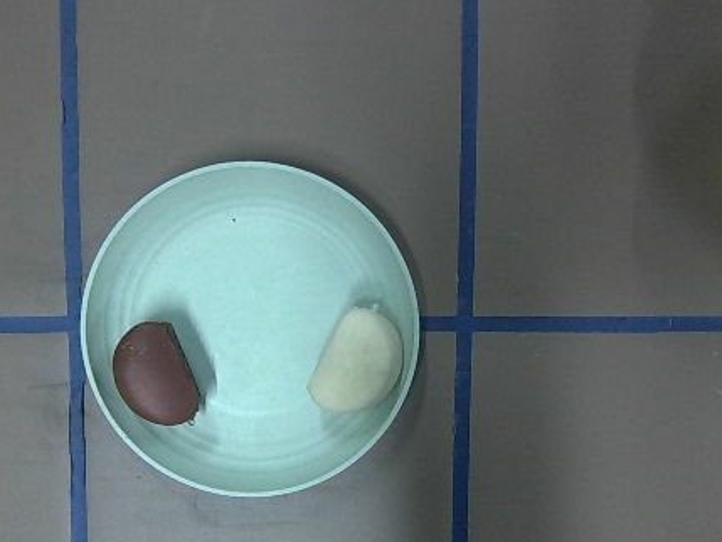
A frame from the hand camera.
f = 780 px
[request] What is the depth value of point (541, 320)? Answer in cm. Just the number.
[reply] 49.1
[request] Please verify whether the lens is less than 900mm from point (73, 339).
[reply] Yes
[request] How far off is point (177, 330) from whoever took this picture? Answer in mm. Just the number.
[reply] 484
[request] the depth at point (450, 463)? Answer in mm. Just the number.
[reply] 492
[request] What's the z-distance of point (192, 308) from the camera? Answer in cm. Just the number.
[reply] 48.4
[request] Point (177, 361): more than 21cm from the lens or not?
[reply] Yes
